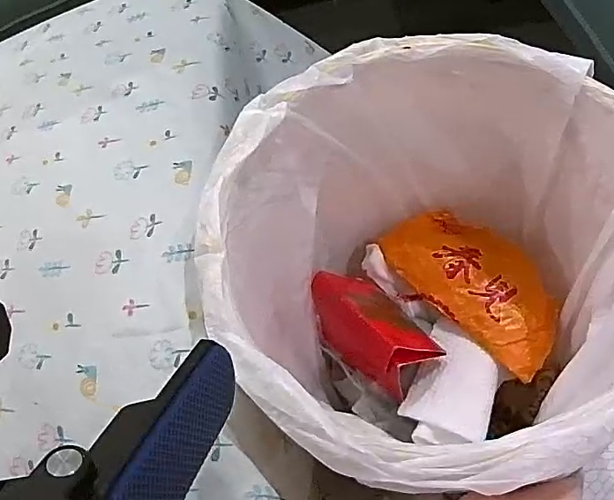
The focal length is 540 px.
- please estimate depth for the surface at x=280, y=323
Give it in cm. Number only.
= 31.8
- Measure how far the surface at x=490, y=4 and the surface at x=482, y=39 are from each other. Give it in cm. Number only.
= 85.6
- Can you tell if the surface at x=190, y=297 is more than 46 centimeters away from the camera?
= nope
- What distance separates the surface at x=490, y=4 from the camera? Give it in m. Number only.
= 1.017
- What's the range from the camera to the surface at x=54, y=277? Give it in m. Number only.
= 0.320
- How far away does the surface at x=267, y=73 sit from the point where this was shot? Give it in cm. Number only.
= 48.3
